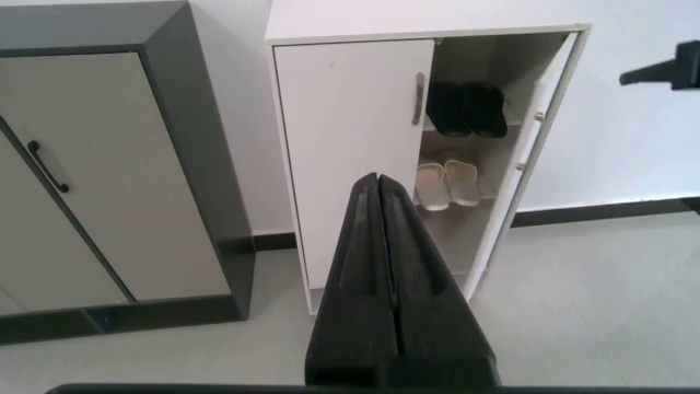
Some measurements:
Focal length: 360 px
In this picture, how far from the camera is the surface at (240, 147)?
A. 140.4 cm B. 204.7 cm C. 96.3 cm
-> C
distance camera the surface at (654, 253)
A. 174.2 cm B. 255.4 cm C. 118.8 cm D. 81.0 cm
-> C
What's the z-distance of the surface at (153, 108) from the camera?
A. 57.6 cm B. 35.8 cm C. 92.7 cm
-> A
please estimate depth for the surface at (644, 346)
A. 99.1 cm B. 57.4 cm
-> A
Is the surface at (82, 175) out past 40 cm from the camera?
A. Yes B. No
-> A
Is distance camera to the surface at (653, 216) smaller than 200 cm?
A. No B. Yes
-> B
